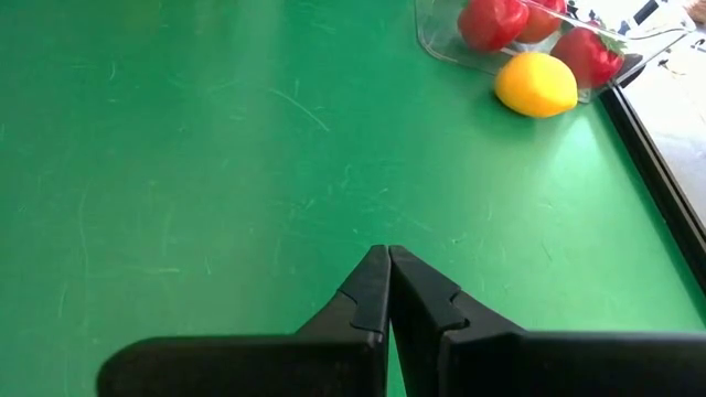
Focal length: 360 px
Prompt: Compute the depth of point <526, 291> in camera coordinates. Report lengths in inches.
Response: about 10.1 inches

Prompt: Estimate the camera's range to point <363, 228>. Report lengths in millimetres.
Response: about 241 millimetres

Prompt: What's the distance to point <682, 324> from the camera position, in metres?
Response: about 0.286 metres

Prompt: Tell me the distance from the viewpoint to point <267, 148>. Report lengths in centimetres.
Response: about 25.0 centimetres

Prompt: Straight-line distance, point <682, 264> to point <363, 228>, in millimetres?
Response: about 309 millimetres

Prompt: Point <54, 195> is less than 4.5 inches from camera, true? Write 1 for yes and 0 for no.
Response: 0

